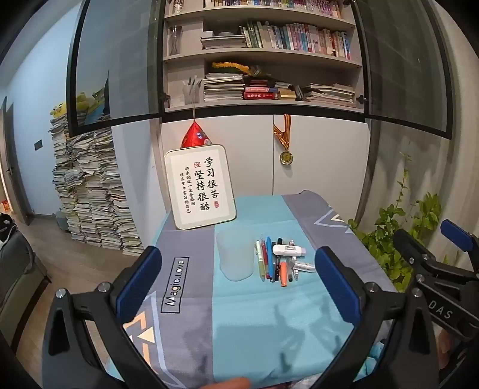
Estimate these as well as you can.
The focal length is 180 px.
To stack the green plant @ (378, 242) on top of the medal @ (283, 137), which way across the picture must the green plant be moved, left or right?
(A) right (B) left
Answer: B
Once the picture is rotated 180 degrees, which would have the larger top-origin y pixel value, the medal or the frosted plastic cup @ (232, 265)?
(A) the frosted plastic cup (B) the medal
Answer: B
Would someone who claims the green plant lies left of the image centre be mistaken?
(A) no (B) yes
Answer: B
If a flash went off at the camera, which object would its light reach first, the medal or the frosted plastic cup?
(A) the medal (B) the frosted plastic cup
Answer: B
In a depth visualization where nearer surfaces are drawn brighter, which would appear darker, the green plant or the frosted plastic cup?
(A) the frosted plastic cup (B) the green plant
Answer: B
